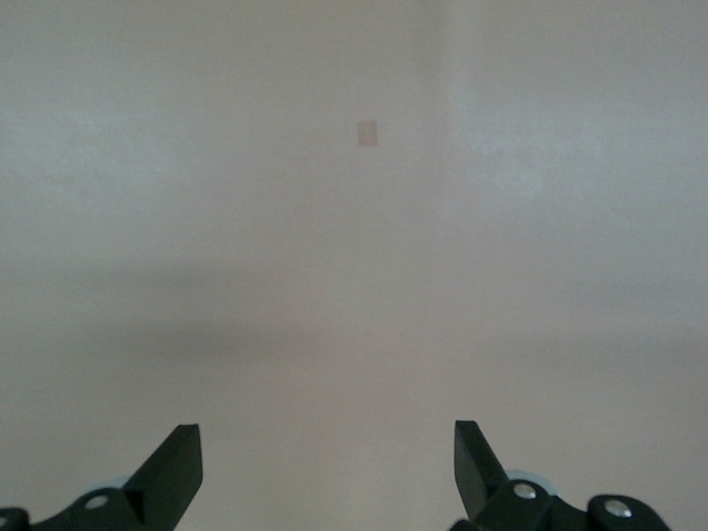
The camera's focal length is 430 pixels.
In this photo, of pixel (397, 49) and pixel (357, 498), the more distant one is pixel (357, 498).
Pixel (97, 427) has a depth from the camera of 58 centimeters.
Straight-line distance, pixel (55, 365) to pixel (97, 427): 10 centimeters.
